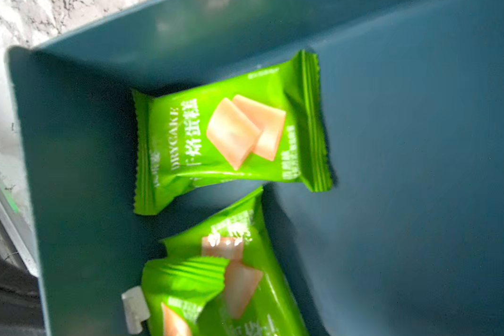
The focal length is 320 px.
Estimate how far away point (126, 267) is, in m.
0.128
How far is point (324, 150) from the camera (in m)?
0.130
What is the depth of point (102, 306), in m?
0.115
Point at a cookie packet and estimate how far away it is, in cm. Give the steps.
Location: (238, 128)
Edges: (138, 145), (321, 119)
Span in the image = √((321 − 138)² + (145 − 119)²) = 185 px
Actual span ≈ 8.0 cm
Depth = focal length × actual span / span in the image = 320 × 8.0 / 185 = 13.8 cm
